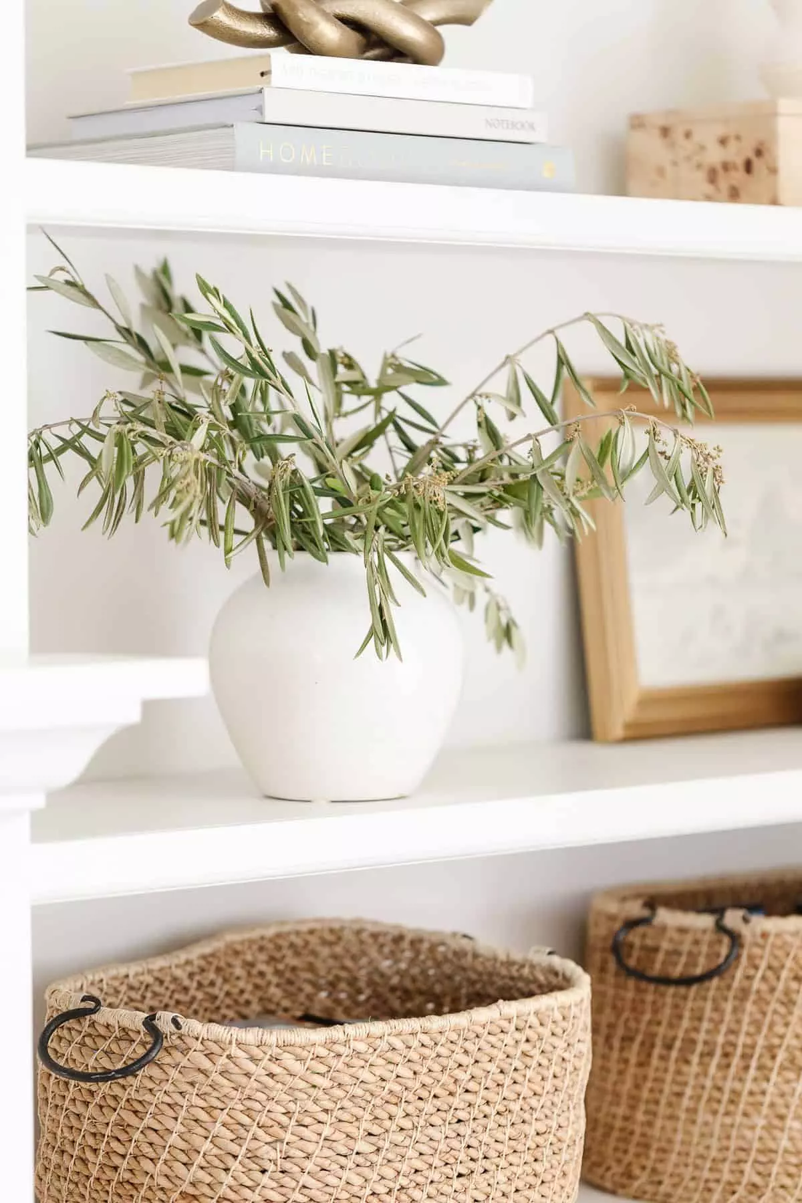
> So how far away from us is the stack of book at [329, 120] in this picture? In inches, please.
It's 60.4 inches away.
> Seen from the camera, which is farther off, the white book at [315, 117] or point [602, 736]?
Probably point [602, 736].
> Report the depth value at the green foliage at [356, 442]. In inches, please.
Looks like 66.6 inches.
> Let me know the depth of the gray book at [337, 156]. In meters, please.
I'd estimate 1.539 meters.
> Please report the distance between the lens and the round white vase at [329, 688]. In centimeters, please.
Its depth is about 159.5 centimeters.
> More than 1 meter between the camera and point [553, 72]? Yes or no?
Yes.
